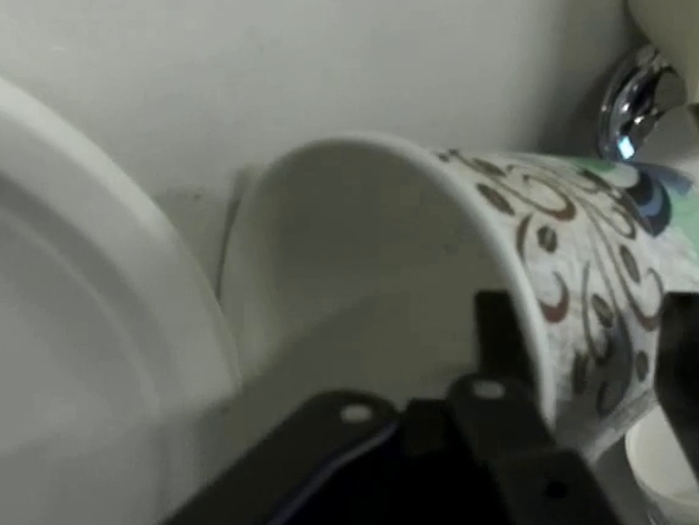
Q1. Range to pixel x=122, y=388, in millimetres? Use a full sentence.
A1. Relative to the camera, pixel x=122, y=388 sits at a depth of 186 mm.

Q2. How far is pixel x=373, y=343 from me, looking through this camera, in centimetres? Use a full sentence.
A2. In this image, the depth of pixel x=373, y=343 is roughly 19 cm.

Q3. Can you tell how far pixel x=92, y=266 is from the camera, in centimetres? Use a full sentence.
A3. Pixel x=92, y=266 is at a depth of 17 cm.

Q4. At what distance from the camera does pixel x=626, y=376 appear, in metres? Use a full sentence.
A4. From the lens, pixel x=626, y=376 is about 0.16 m away.

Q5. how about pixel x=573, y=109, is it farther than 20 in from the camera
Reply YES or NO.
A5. NO.

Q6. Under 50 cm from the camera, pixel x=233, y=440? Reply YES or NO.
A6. YES.

